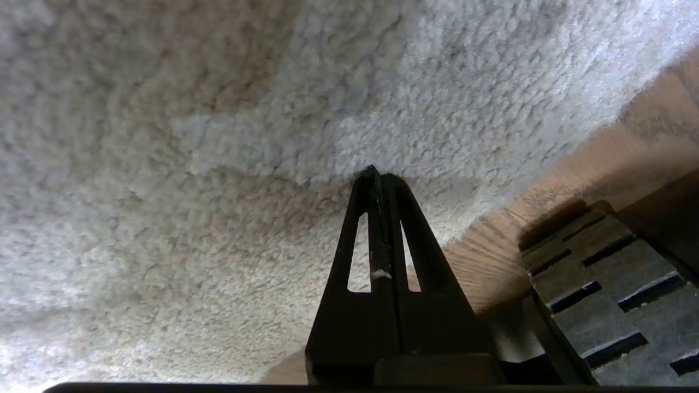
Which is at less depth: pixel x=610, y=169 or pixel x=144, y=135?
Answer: Pixel x=144, y=135
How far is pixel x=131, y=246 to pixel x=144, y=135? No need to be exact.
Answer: Approx. 49 millimeters
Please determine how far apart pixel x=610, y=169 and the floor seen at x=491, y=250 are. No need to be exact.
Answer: Approx. 83 millimeters
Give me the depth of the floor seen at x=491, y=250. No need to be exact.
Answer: Approx. 231 millimeters
